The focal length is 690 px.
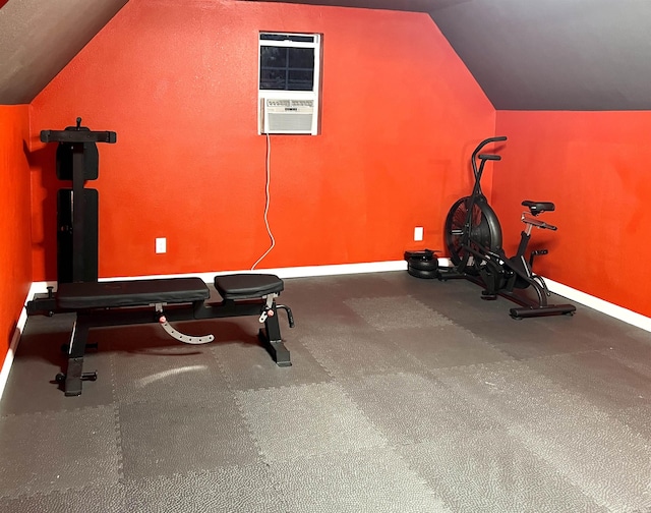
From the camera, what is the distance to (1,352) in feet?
10.7

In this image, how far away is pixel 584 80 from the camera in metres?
4.52

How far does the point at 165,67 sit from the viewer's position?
482cm

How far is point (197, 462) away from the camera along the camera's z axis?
2.63 metres

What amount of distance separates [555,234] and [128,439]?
351 centimetres

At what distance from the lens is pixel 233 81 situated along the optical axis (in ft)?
16.4

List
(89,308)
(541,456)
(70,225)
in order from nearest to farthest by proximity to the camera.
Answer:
(541,456)
(89,308)
(70,225)

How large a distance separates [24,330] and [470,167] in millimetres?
3608

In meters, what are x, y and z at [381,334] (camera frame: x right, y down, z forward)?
(0.34, 0.47, 4.17)

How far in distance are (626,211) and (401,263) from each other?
1.84 meters

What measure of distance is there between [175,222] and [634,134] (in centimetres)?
315

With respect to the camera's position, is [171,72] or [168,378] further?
[171,72]

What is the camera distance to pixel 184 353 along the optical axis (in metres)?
3.75

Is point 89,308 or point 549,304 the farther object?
point 549,304

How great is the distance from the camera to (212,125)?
5.00 metres

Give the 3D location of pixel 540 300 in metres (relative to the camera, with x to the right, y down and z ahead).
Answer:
(1.42, 0.29, 4.60)

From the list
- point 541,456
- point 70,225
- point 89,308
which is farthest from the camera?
point 70,225

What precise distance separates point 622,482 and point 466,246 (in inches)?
110

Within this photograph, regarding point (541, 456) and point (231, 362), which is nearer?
point (541, 456)

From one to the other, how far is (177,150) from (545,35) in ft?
8.50

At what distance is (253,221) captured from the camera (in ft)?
17.2

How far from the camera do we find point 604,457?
2746mm

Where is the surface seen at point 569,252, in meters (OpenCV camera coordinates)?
(1.75, -0.03, 5.00)
